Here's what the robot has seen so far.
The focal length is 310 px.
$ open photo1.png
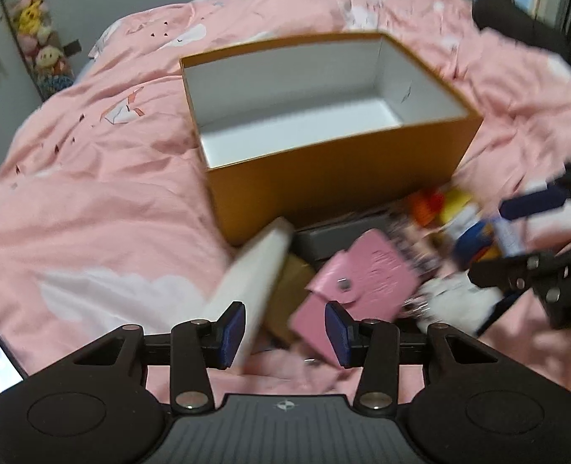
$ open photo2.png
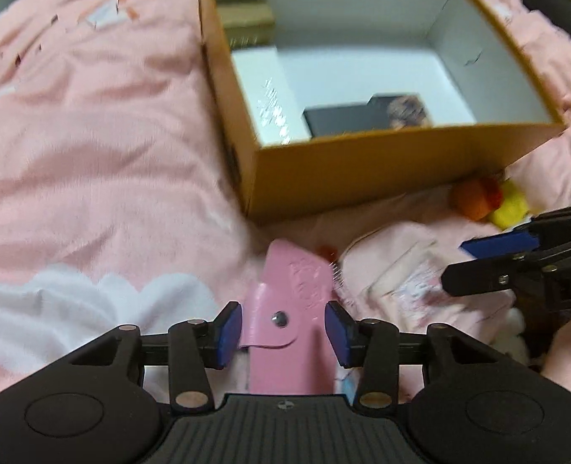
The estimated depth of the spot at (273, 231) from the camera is 21.7 centimetres.
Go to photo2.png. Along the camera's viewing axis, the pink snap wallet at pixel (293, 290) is 16.8 centimetres out.
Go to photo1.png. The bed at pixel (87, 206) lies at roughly 24.1 centimetres from the camera.
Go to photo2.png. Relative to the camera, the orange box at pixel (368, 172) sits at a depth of 18.0 centimetres.
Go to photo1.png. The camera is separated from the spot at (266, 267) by 22.0 centimetres.
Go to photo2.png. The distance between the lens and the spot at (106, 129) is 16.1 centimetres.
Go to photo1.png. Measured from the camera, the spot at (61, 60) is 104.3 centimetres away.
